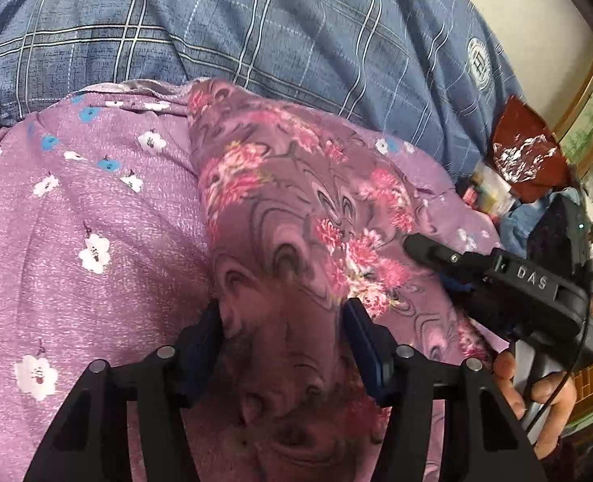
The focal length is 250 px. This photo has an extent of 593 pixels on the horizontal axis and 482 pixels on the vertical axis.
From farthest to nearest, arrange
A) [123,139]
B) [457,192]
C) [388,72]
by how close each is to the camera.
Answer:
[457,192]
[388,72]
[123,139]

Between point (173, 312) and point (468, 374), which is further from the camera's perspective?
point (173, 312)

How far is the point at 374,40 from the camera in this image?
0.740ft

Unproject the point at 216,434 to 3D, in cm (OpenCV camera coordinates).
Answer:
(-3.5, 8.7, 8.2)

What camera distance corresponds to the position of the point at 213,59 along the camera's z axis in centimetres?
20.3

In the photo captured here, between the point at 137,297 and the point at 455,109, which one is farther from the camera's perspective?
the point at 455,109

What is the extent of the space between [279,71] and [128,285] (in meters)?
0.255

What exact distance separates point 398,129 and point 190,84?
275mm

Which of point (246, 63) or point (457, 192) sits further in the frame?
point (457, 192)

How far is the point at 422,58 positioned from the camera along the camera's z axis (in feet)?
0.831

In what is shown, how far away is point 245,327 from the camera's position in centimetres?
9.0

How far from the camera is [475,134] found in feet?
1.287

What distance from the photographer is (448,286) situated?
0.178 metres

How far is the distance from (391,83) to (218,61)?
0.714ft

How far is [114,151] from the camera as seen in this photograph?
14.4 cm

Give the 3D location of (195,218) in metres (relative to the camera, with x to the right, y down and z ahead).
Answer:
(-0.064, -0.015, 0.149)

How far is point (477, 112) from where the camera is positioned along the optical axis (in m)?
0.339

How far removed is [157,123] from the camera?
170mm

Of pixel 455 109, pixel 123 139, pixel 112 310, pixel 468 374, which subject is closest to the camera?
pixel 468 374

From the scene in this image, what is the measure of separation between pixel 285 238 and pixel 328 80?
24.6 cm

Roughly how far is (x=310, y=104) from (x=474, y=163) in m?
0.447

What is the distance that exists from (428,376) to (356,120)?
30.0 centimetres

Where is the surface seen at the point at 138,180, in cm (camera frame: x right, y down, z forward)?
(-10.9, -4.2, 14.3)
